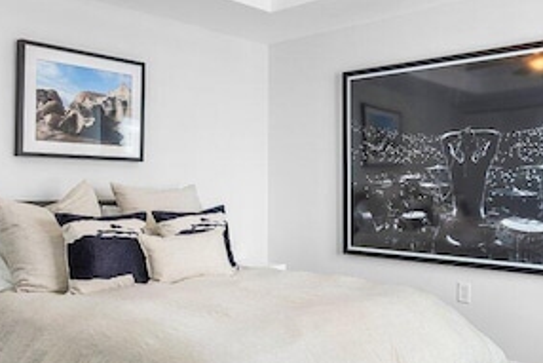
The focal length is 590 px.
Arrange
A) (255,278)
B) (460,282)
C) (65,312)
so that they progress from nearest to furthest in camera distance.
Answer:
(65,312) < (255,278) < (460,282)

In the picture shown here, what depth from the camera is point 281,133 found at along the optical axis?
189 inches

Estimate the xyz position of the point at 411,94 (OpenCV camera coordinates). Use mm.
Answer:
(942, -588, 3957)

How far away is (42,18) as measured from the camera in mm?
3511

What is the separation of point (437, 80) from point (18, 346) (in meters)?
2.87

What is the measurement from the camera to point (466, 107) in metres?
3.69

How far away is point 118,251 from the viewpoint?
295 cm

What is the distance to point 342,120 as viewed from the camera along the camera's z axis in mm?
4362

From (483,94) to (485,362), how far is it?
1723 millimetres

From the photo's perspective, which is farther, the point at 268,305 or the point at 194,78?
the point at 194,78

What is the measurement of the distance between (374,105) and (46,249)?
2382 mm

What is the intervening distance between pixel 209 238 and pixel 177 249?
234 mm

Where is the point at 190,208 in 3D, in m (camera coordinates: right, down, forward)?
(-0.51, 0.17, 3.74)

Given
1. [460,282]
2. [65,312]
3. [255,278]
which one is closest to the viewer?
[65,312]

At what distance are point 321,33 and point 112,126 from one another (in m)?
1.75

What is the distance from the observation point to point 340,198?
439 cm

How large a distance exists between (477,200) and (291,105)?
172 centimetres

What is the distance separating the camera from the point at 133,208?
3553 mm

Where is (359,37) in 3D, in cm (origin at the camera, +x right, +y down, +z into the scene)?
(64, -104, 426)

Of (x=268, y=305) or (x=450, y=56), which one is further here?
(x=450, y=56)

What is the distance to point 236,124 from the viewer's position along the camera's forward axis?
4.64 metres

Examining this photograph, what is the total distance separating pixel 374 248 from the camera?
13.7 feet

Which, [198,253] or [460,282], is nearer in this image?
[198,253]
